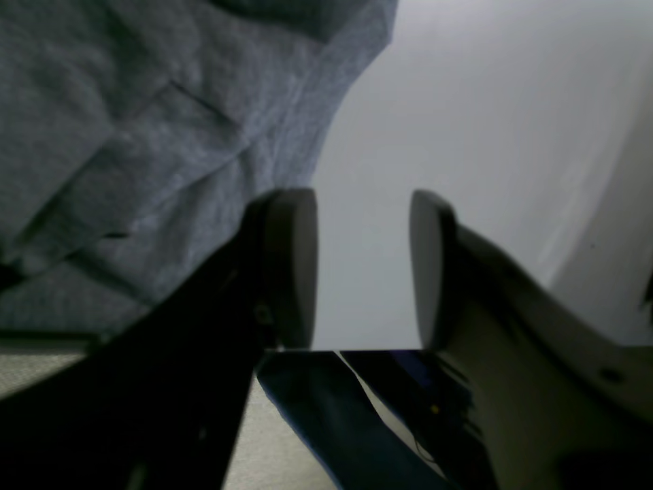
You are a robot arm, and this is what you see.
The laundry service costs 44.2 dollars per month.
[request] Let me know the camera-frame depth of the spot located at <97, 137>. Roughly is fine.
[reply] around 14 centimeters
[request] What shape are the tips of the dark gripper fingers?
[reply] Flat with rounded ends
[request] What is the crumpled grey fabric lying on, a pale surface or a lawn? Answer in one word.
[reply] Surface
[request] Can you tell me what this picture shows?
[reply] A dark two-fingered gripper is held over a pale surface with a crumpled grey cloth on it, and more dark fabric can be seen below the edge.
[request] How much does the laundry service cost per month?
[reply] It costs 44.2 dollars per month.
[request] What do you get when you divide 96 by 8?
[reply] Dividing 96 by 8 gives 12.
